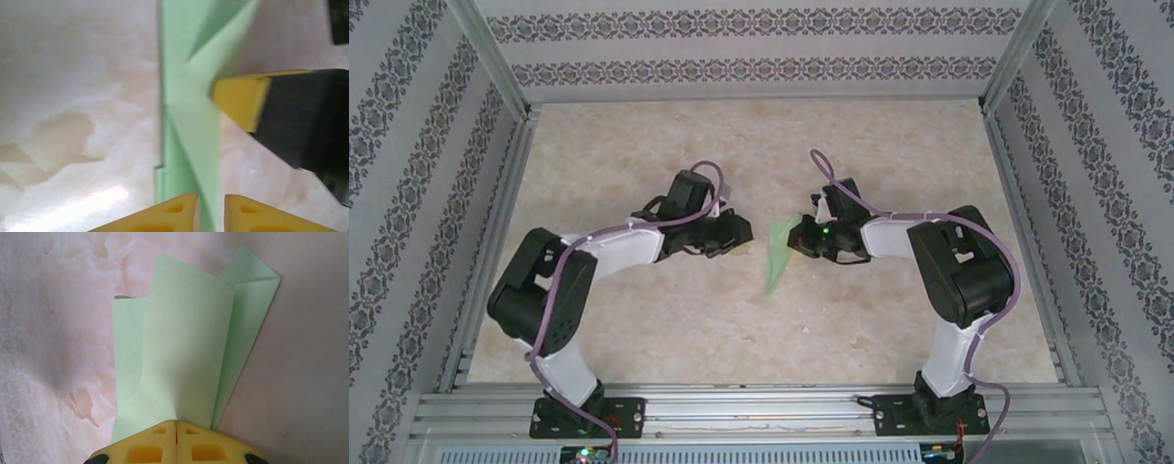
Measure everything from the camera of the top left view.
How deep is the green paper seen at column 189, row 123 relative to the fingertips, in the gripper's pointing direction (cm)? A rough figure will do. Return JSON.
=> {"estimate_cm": 9}
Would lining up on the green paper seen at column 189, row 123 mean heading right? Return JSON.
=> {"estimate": false}
